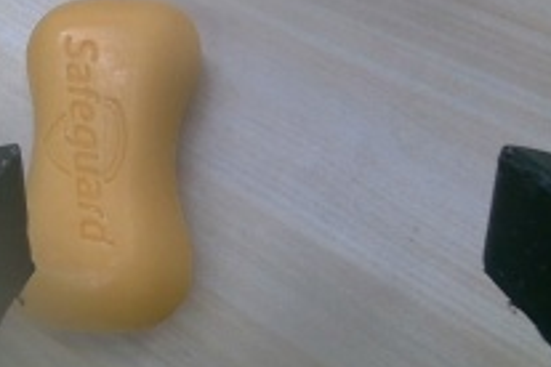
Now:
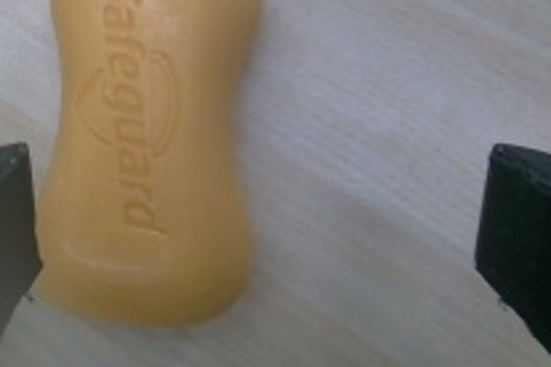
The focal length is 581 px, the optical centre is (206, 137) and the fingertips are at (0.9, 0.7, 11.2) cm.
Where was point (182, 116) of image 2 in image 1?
[129, 149]
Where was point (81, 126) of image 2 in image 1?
[46, 159]
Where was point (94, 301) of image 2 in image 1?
[54, 308]
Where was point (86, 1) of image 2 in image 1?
[53, 60]
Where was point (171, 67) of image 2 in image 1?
[120, 111]
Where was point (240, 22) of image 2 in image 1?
[180, 75]
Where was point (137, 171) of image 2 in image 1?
[91, 195]
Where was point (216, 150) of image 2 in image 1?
[159, 178]
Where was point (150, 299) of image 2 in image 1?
[101, 302]
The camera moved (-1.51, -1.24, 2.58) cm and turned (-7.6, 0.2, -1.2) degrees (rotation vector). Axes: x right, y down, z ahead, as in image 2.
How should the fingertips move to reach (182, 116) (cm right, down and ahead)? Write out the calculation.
In image 1: (129, 149)
Lens distortion: small
Corrected for the turn = (129, 149) rotated by (7.6, -0.2, 1.2) degrees = (127, 70)
Disparity in x = 127 - 182 = -55 px
Pixels from centre = 127 - 206 = -79 px
Depth = (focal length * move right - pixels from centre * move ahead) / disparity = (581 * (-1.51) - (-79) * 2.58) / (-55) = (-877.31 - (-203.82)) / (-55) = -673.49 / (-55) = 12.2 cm
Right of the camera = (x - centre x) * depth / focal length = (182 - 206) * 12.2 / 581 = -0.5 cm
Down from the camera = (y - centre y) * depth / focal length = (116 - 137) * 12.2 / 581 = -0.4 cm
Offset = (right, down, depth) - fingertips = (-0.5, -0.4, 12.2) - (0.9, 0.7, 11.2) = (-1.4, -1.1, 1.0) cm
Would closing now pinch that exact spot? maybe
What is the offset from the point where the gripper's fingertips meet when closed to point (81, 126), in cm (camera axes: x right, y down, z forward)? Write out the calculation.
In image 1: (46, 159)
Lens distortion: small
Corrected for the turn = (46, 159) rotated by (7.6, -0.2, 1.2) degrees = (44, 78)
Disparity in y = 78 - 126 = -48 px
Pixels from centre = 78 - 137 = -59 px
Depth = (focal length * move down - pixels from centre * move ahead) / disparity = (581 * (-1.24) - (-59) * 2.58) / (-48) = (-720.44 - (-152.22)) / (-48) = -568.22 / (-48) = 11.8 cm
Right of the camera = (x - centre x) * depth / focal length = (81 - 206) * 11.8 / 581 = -2.5 cm
Down from the camera = (y - centre y) * depth / focal length = (126 - 137) * 11.8 / 581 = -0.2 cm
Offset = (right, down, depth) - fingertips = (-2.5, -0.2, 11.8) - (0.9, 0.7, 11.2) = (-3.4, -0.9, 0.6) cm
Would closing now pinch that exact spot? maybe
